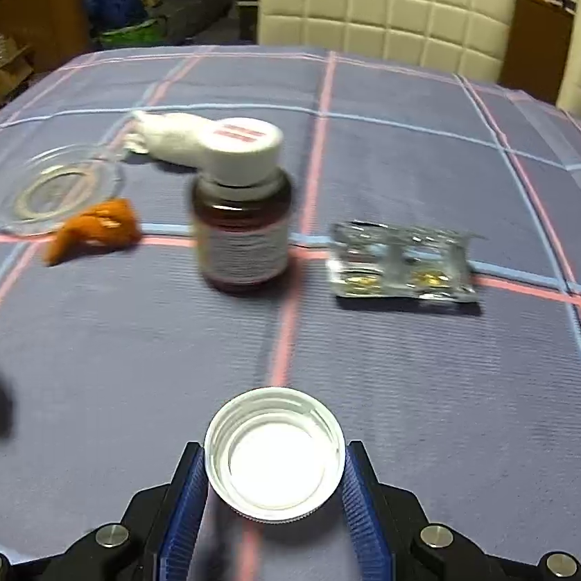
The breadth of the brown medicine bottle @ (242, 190) is about 3.9 cm.
From where the picture was taken, the used blister pack @ (373, 259) is about 19.7 cm away.
The distance from the used blister pack @ (373, 259) to the brown medicine bottle @ (242, 190) is 7.7 cm.
The white lid @ (273, 441) sits 12.8 cm from the camera.
